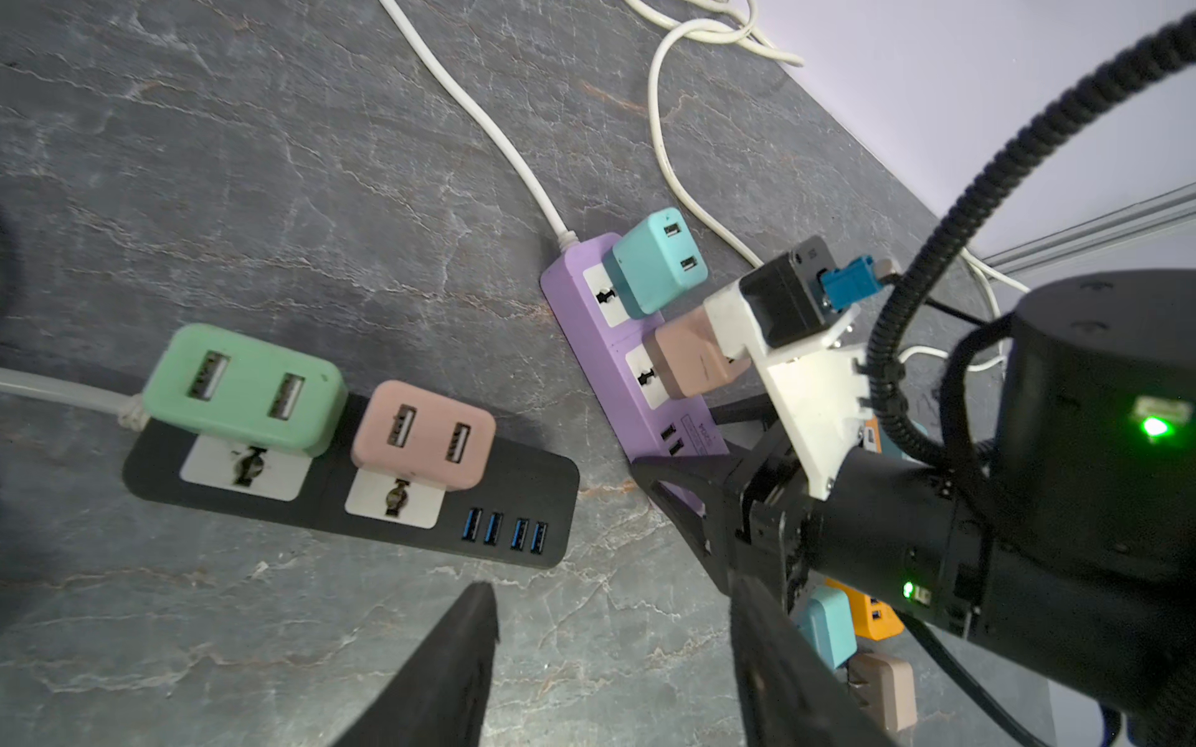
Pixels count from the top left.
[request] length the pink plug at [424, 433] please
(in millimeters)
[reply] 40
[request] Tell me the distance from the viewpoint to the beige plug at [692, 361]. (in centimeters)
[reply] 22
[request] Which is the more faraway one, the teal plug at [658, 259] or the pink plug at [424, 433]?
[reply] teal plug
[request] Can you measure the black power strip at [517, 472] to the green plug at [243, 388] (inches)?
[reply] 4
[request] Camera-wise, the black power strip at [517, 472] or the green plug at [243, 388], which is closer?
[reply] green plug
